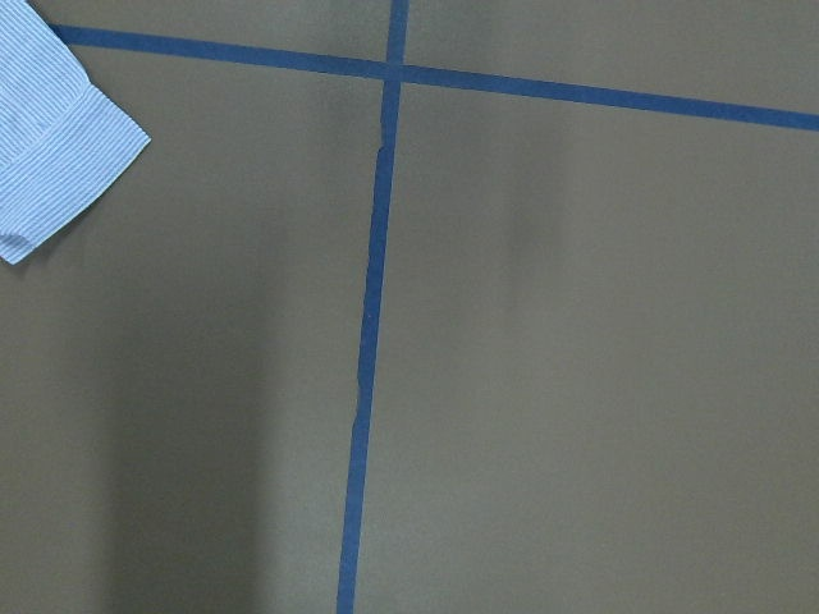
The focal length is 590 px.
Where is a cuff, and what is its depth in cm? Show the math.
Pixel: (92, 143)
Edge pixels: (29, 148), (85, 208)
Apparent span = √((85 - 29)² + (208 - 148)²) = 82 px
Real span ≈ 4.4 cm
Depth = focal length × real span / apparent span = 590 × 4.4 / 82 = 31.7 cm
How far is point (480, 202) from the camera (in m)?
0.346
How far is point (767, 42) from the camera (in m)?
0.359
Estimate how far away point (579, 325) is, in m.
0.351
